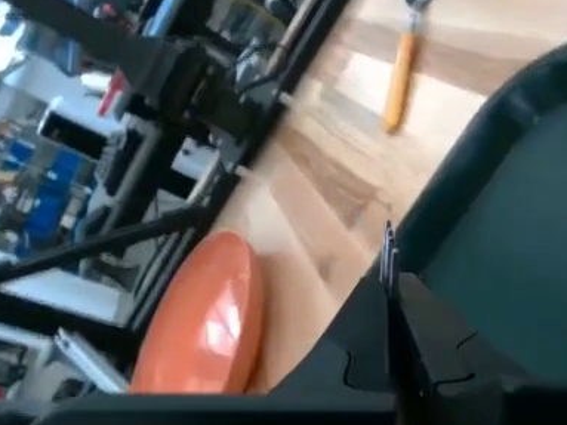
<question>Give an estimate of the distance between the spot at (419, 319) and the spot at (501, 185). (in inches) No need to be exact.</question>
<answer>8 inches</answer>
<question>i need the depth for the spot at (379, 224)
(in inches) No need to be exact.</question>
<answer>14 inches</answer>
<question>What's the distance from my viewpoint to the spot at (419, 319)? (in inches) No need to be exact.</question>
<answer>3 inches</answer>
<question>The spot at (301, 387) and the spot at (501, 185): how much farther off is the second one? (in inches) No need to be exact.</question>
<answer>8 inches</answer>
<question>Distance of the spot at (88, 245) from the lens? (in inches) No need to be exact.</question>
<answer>25 inches</answer>
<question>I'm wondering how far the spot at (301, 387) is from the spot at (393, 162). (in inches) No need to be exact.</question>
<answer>13 inches</answer>
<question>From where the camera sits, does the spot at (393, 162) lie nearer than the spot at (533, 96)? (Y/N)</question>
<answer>N</answer>
